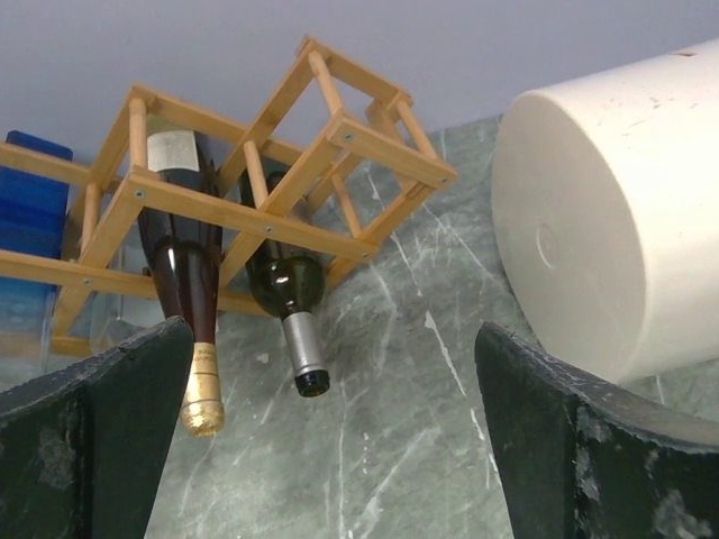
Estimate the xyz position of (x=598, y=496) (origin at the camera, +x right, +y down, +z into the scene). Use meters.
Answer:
(0.037, 0.035, 0.075)

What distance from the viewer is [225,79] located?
555mm

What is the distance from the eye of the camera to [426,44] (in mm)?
590

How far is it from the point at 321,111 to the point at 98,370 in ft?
1.866

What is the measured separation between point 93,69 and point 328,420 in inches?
17.26

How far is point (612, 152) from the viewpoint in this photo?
28.6 cm

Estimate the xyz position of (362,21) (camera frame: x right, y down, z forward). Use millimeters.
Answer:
(3, -280, 547)

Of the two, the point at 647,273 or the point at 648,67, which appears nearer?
the point at 647,273

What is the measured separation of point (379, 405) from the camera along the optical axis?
1.522 feet

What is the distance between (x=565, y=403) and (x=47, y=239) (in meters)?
0.472

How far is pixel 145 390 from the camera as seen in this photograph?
114mm

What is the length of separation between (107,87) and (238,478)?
0.434m

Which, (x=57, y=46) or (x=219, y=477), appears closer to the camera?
(x=219, y=477)

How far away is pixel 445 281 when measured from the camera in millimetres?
539

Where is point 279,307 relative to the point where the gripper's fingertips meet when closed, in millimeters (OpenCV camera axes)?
(-64, 15, 287)

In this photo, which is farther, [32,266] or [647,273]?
[32,266]

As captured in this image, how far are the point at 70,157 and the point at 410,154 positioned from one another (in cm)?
36.9

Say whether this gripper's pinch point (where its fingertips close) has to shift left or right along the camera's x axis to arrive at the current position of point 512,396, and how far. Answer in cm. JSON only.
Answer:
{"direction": "right", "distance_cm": 4.4}

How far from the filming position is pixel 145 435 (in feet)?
0.377

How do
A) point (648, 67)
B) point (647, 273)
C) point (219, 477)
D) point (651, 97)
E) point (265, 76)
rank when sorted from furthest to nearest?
point (265, 76), point (219, 477), point (648, 67), point (651, 97), point (647, 273)

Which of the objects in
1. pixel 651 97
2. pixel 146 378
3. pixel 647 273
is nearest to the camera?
pixel 146 378

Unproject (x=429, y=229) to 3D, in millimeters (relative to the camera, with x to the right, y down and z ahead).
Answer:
(84, -48, 585)

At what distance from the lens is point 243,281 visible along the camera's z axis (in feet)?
1.556

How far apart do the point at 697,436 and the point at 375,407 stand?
0.414 meters

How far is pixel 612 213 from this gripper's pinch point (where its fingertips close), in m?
0.220

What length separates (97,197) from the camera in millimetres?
440

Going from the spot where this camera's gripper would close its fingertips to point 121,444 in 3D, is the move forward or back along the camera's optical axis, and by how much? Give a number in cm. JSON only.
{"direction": "back", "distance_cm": 4.6}
